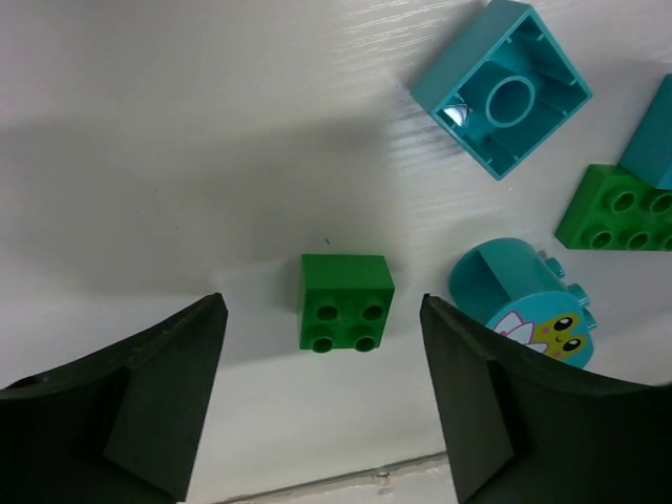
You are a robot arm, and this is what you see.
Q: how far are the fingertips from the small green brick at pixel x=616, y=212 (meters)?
0.109 m

